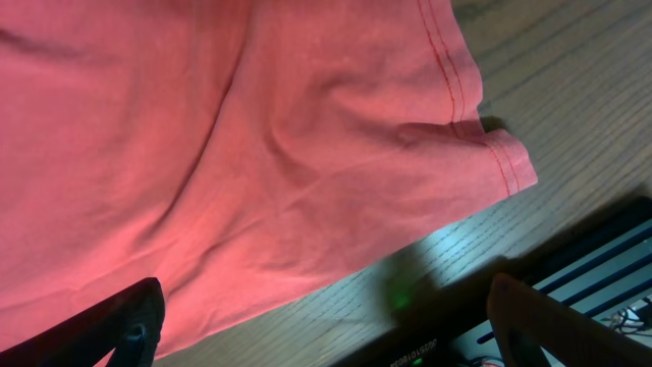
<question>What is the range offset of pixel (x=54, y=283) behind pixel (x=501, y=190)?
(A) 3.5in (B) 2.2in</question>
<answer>(B)</answer>
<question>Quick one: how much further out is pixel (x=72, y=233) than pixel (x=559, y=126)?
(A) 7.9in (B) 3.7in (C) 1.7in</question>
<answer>(C)</answer>
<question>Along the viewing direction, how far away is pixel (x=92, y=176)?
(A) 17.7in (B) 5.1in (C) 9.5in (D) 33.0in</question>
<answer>(C)</answer>
